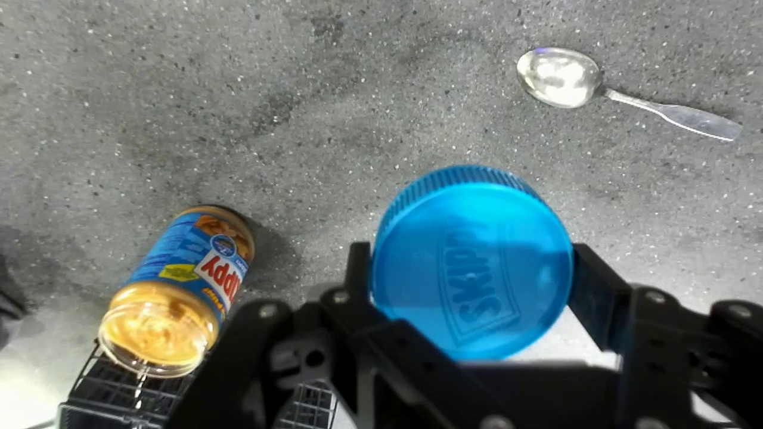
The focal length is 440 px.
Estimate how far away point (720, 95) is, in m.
0.308
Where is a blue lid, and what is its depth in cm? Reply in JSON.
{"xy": [474, 256], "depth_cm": 15.2}
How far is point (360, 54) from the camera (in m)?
0.299
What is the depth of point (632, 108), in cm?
31.5
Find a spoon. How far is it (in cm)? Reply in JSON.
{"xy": [560, 78], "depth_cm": 30.0}
